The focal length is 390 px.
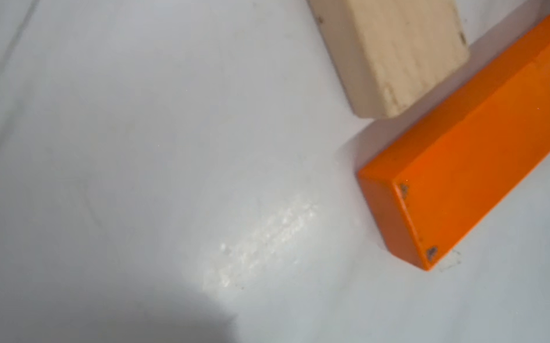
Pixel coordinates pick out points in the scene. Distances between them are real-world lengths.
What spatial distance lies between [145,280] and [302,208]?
0.137 ft

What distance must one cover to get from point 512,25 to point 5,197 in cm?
14.6

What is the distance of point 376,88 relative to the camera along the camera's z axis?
92mm

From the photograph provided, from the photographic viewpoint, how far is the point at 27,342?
7.8 centimetres

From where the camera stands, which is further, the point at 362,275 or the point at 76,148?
the point at 362,275

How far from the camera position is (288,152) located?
9.8 cm

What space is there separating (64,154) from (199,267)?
38mm

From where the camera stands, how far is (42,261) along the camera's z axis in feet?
0.251

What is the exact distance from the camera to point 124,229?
0.083 m

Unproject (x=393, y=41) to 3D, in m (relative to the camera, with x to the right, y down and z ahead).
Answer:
(0.026, -0.028, 0.090)

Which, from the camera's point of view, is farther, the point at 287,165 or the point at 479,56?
the point at 479,56

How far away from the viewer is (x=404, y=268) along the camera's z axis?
12.3cm

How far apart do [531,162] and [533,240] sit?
4.2cm

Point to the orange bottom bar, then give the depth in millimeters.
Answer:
(487, 137), 111 millimeters

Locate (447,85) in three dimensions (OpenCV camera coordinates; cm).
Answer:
(5.0, -2.4, 11.9)

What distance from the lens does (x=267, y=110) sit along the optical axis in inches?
3.68

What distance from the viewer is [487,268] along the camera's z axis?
0.140m

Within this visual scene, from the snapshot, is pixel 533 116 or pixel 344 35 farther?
pixel 533 116
